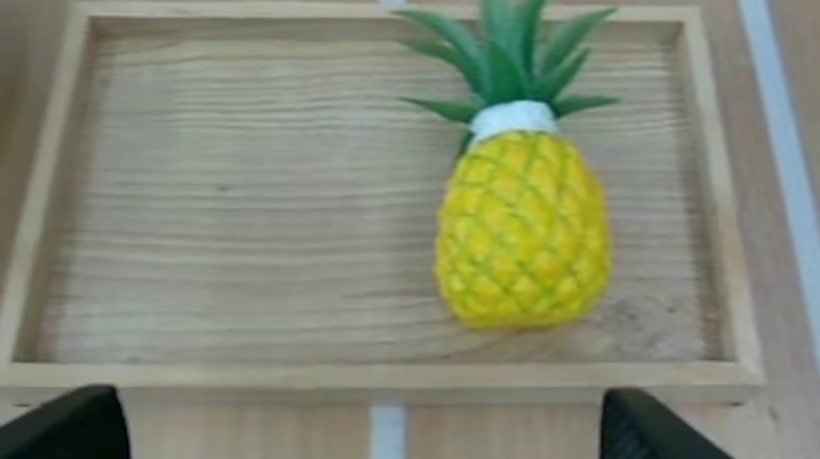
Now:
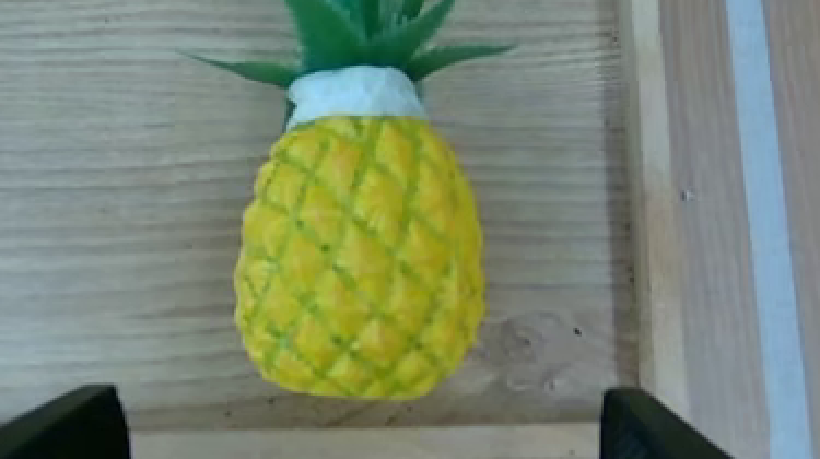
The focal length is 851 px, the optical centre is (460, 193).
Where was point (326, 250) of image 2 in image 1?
[511, 206]
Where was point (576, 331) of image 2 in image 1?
[670, 309]
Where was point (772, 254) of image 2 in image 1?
[813, 262]
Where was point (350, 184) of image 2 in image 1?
[525, 166]
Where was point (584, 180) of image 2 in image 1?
[669, 206]
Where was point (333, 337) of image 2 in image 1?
[517, 262]
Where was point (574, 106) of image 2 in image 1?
[657, 155]
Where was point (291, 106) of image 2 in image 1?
[470, 136]
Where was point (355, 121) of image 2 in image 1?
[522, 133]
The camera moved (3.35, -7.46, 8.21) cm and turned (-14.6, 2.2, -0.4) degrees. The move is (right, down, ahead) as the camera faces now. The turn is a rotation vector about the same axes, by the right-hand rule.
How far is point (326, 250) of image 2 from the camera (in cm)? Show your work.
Same point in image 1: (511, 206)
Lens distortion: small
With the camera's turn undone = (511, 206) rotated by (14.6, -2.2, 0.4) degrees = (480, -14)
Parallax in y = -14 - 250 = -264 px
Pixels from centre = -14 - 193 = -207 px
Depth = (focal length · move down - pixels from centre · move ahead) / parallax = (851 · (-7.46) - (-207) · 8.21) / (-264) = (-6348.46 - (-1699.47)) / (-264) = -4648.99 / (-264) = 17.6 cm
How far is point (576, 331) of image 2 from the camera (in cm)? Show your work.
Same point in image 1: (670, 309)
Lens distortion: small
With the camera's turn undone = (670, 309) rotated by (14.6, -2.2, 0.4) degrees = (635, 92)
Parallax in y = 92 - 331 = -239 px
Pixels from centre = 92 - 193 = -101 px
Depth = (focal length · move down - pixels from centre · move ahead) / parallax = (851 · (-7.46) - (-101) · 8.21) / (-239) = (-6348.46 - (-829.21)) / (-239) = -5519.25 / (-239) = 23.1 cm
